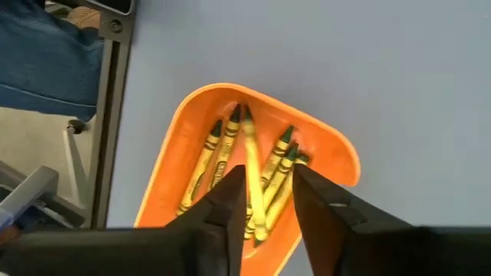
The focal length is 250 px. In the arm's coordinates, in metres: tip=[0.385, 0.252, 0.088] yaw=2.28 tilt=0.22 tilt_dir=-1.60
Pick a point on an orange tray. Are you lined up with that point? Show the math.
Orange tray: at (336, 156)
Where the gripper would land: (277, 140)
Gap right in the image: about 0.039 m
Gap up in the image: about -0.003 m
Image right, in the arm's axes = (cos(yaw), sin(yaw)) = (cos(2.28), sin(2.28)) = (-0.651, 0.759)
Image up, in the arm's axes = (-sin(yaw), cos(yaw)) = (-0.759, -0.651)
Move = gap right * image right + gap up * image up = 0.039 * (-0.651, 0.759) + (-0.003) * (-0.759, -0.651) = (-0.023, 0.032) m
Goal = tip + move = (0.385, 0.252) + (-0.023, 0.032) = (0.362, 0.284) m
Distance to move = sqrt((-0.023)^2 + 0.032^2) = 0.039 m
Lined up (within 0.02 m)? 0.039 >= 0.02, so no
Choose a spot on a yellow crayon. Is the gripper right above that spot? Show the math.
Yellow crayon: at (284, 165)
Where the gripper would land: (277, 140)
Gap right in the image: about 0.006 m
Gap up in the image: about -0.019 m
Image right, in the arm's axes = (cos(yaw), sin(yaw)) = (cos(2.28), sin(2.28)) = (-0.651, 0.759)
Image up, in the arm's axes = (-sin(yaw), cos(yaw)) = (-0.759, -0.651)
Move = gap right * image right + gap up * image up = 0.006 * (-0.651, 0.759) + (-0.019) * (-0.759, -0.651) = (0.011, 0.017) m
Goal = tip + move = (0.385, 0.252) + (0.011, 0.017) = (0.396, 0.269) m
Distance to move = sqrt(0.011^2 + 0.017^2) = 0.02025 m
Lined up (within 0.02 m)? 0.02025 >= 0.02, so no
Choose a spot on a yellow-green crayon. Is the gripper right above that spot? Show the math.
Yellow-green crayon: at (213, 137)
Where the gripper would land: (277, 140)
Gap right in the image: about -0.046 m
Gap up in the image: about 0.002 m
Image right, in the arm's axes = (cos(yaw), sin(yaw)) = (cos(2.28), sin(2.28)) = (-0.651, 0.759)
Image up, in the arm's axes = (-sin(yaw), cos(yaw)) = (-0.759, -0.651)
Move = gap right * image right + gap up * image up = -0.046 * (-0.651, 0.759) + 0.002 * (-0.759, -0.651) = (0.028, -0.036) m
Goal = tip + move = (0.385, 0.252) + (0.028, -0.036) = (0.413, 0.216) m
Distance to move = sqrt(0.028^2 + (-0.036)^2) = 0.046 m
Lined up (within 0.02 m)? 0.046 >= 0.02, so no
